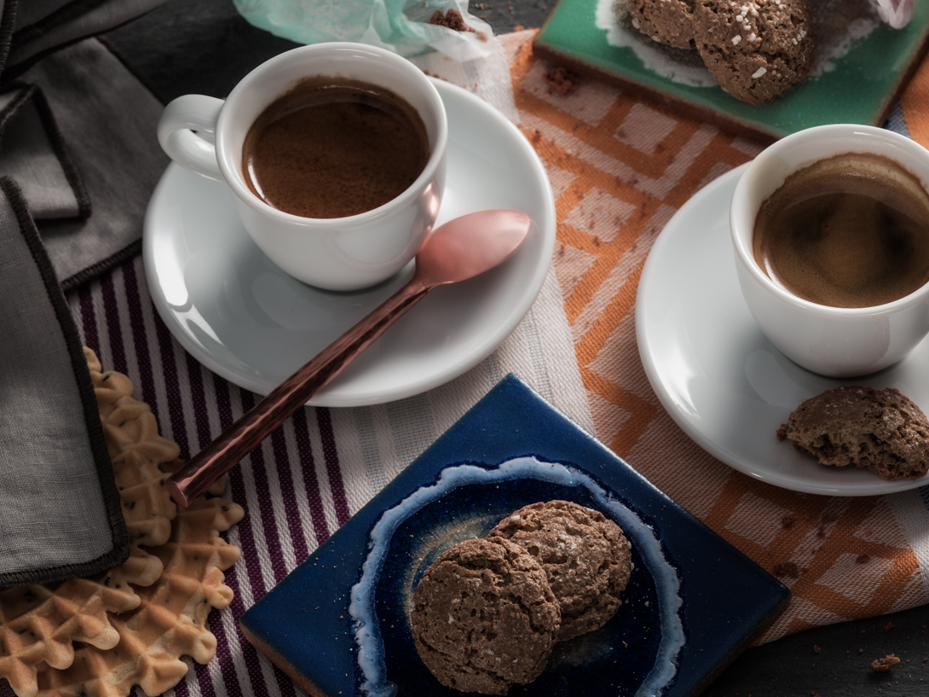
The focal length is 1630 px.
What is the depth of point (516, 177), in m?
0.505
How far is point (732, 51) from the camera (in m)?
0.523
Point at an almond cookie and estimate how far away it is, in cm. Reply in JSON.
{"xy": [864, 431], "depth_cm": 45.1}
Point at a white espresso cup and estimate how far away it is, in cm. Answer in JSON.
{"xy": [886, 320], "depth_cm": 43.5}
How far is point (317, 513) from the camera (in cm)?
48.1
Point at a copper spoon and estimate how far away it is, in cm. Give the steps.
Location: (297, 390)
Endpoints: (171, 492), (516, 211)
Span in pixels = √((516 − 171)² + (492 − 211)²) = 445 px
Actual span ≈ 12.9 cm
Depth = focal length × actual span / span in pixels = 1630 × 12.9 / 445 = 47.3 cm
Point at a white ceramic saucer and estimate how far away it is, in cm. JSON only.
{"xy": [770, 386], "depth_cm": 47.2}
